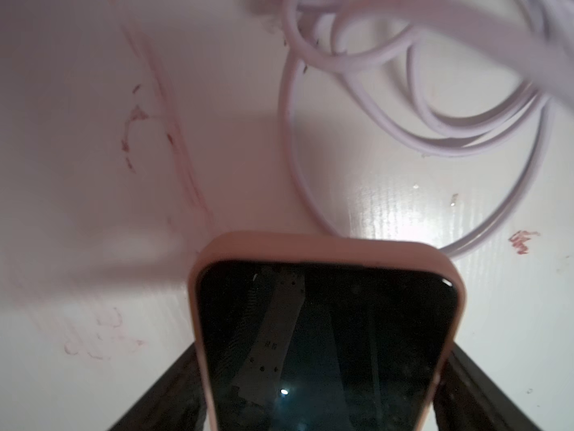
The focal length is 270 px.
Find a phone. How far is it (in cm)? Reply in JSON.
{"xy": [300, 376], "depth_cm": 9.4}
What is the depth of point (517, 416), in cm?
6.1
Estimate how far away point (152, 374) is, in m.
0.125
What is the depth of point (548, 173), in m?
0.131
